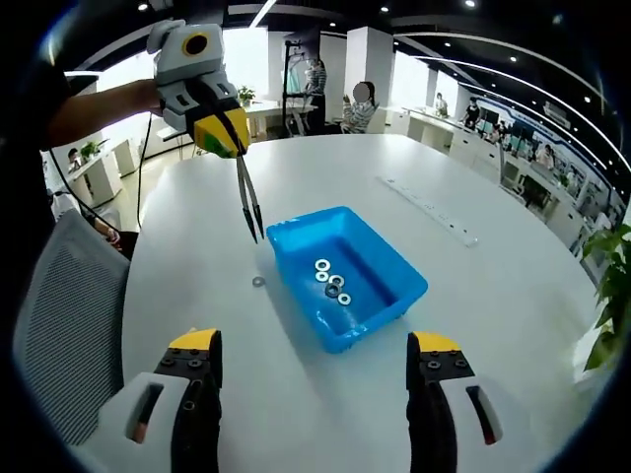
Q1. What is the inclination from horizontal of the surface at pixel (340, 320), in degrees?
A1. 1°

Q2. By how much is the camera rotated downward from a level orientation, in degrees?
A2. 41°

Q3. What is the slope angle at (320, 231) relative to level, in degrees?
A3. 80°

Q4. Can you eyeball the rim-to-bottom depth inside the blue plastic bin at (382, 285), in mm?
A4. 50mm

